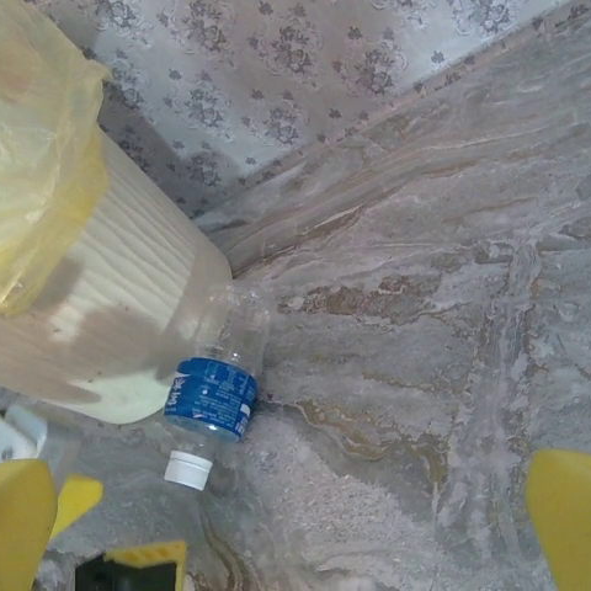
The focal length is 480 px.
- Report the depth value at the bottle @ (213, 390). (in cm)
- 34.4 cm
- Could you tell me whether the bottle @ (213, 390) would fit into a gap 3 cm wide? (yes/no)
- No
